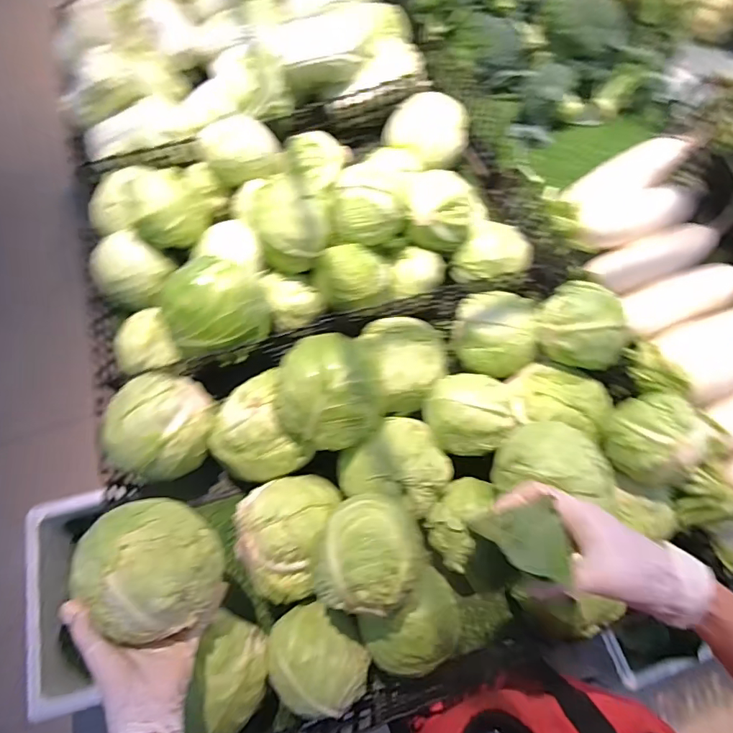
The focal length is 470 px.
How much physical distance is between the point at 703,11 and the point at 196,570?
56.87 inches

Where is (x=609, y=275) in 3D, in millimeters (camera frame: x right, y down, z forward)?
(384, -143, 737)

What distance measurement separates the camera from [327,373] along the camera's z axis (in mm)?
548

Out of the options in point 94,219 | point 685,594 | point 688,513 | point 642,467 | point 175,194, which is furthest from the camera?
point 94,219

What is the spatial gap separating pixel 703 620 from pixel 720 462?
0.383 meters

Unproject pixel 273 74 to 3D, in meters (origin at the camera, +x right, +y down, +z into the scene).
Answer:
(-0.164, -0.517, 0.828)

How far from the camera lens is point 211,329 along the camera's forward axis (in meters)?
0.675

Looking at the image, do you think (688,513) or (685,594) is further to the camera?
(688,513)

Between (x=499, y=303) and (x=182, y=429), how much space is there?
0.488 metres

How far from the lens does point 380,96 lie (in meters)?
0.882

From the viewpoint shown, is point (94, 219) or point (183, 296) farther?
point (94, 219)

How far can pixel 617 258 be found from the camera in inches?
29.57

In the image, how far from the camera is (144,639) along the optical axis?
45.0 cm

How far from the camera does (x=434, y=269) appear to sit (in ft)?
2.461

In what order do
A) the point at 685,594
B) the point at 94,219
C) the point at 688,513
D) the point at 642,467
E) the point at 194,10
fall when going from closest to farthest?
the point at 685,594
the point at 642,467
the point at 688,513
the point at 94,219
the point at 194,10

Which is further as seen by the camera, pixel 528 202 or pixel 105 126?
pixel 105 126

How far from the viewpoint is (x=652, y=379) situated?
63.3cm

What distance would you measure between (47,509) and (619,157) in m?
1.544

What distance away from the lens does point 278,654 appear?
54.0 cm

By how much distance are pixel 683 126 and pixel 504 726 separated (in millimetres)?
984

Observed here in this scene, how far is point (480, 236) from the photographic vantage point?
762 mm

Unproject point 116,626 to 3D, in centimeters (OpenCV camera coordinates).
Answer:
(-23.6, 24.7, 44.2)

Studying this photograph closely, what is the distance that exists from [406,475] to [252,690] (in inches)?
11.66
